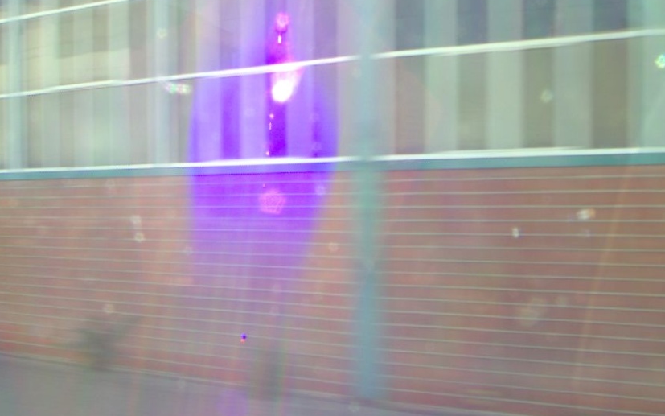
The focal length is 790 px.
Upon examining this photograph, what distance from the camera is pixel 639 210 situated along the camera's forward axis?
15.5 ft

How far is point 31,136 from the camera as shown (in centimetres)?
675

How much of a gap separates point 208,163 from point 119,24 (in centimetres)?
128

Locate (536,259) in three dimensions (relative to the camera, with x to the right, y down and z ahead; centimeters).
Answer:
(121, 30, 491)

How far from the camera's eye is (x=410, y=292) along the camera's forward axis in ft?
16.9

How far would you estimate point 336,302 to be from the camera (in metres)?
5.37

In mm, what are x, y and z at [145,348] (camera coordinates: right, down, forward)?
(-1477, 1065, 6097)

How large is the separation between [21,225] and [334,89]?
9.79ft

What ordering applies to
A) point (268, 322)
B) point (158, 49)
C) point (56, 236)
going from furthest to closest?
point (56, 236) > point (158, 49) > point (268, 322)

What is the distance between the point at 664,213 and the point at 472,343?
1.32m

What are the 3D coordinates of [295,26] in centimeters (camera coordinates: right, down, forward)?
(-31, -141, 639)

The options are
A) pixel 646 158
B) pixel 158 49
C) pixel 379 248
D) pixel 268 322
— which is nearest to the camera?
pixel 646 158

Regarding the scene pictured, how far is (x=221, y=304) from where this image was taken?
5766 mm

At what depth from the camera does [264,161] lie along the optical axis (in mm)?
5613

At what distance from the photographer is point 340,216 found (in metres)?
5.36

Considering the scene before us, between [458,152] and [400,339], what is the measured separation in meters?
1.39

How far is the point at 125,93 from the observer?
20.4 feet

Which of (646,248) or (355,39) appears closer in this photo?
(646,248)

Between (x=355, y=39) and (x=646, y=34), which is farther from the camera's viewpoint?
(x=355, y=39)

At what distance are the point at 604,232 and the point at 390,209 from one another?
4.19ft

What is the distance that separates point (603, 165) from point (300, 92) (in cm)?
234

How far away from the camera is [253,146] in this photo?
5.65 m
